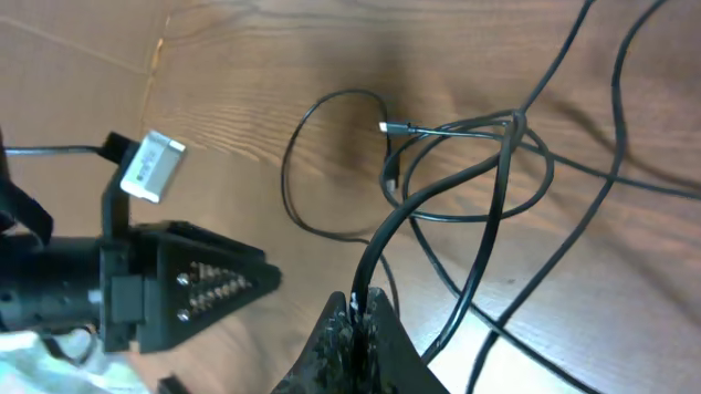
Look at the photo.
(1) Relative to the camera, is the surface at (x=620, y=64) nearer than the surface at (x=132, y=268)?
Solution: no
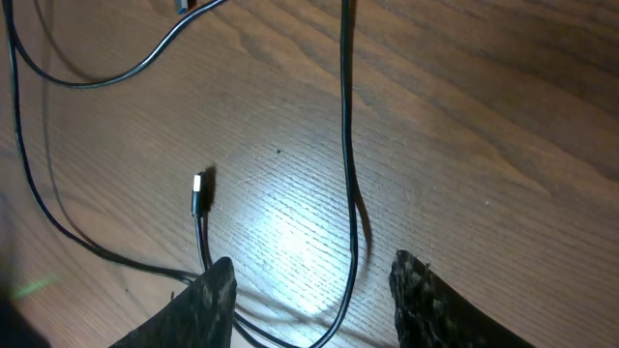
(2) Relative to the camera, is the surface at (x=413, y=303) nearer than the surface at (x=163, y=35)?
Solution: yes
